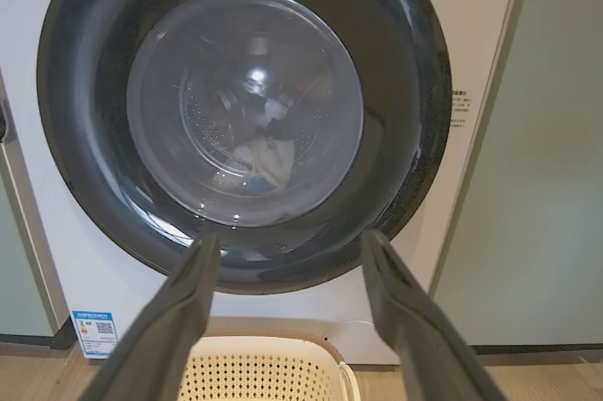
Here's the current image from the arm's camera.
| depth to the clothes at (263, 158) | 19.6 inches |
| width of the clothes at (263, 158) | 3.4 inches |
